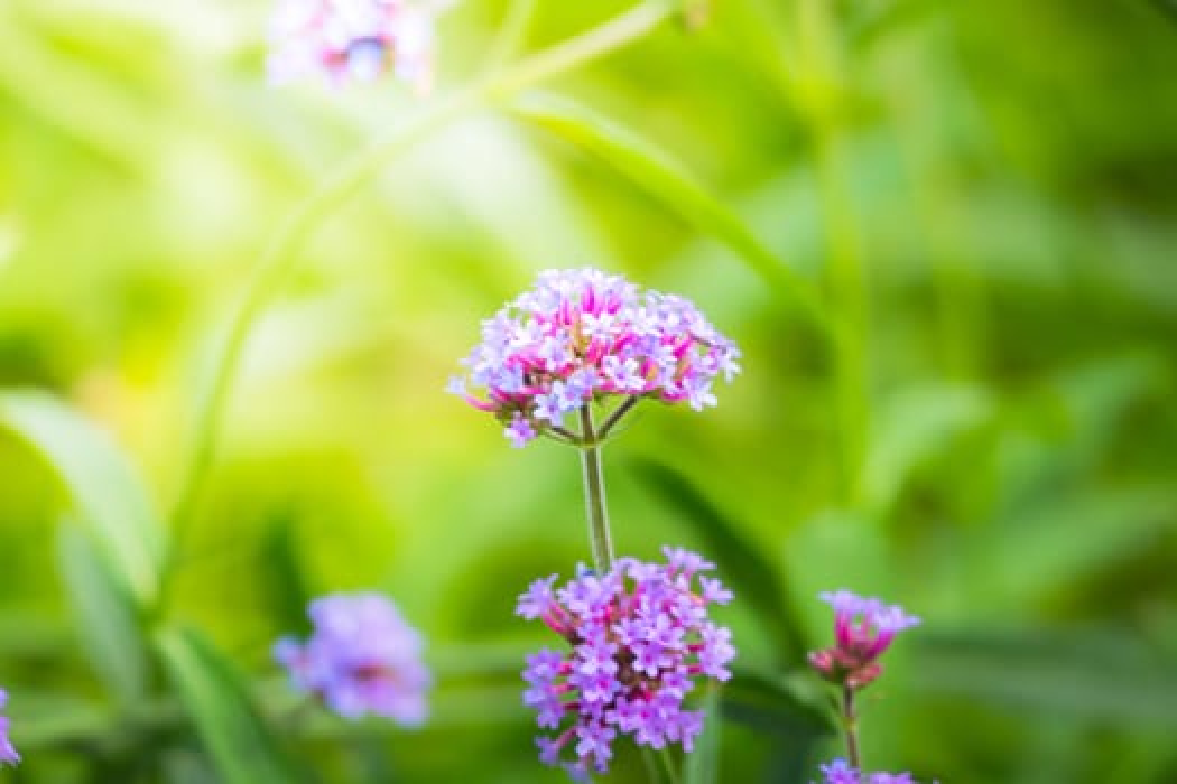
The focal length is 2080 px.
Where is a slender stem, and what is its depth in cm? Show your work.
Pixel: (595, 493)
Edges: (586, 404), (604, 572)
Size in the image = √((604 − 586)² + (572 − 404)²) = 169 px
Real size ≈ 2.3 cm
Distance = focal length × real size / size in the image = 2080 × 2.3 / 169 = 28.3 cm
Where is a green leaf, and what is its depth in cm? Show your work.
Pixel: (669, 189)
Edges: (530, 97), (826, 325)
Size in the image = √((826 − 530)² + (325 − 97)²) = 374 px
Real size ≈ 6.4 cm
Distance = focal length × real size / size in the image = 2080 × 6.4 / 374 = 35.6 cm
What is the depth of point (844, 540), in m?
0.411
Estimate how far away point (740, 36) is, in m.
0.420
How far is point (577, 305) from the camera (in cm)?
28.3
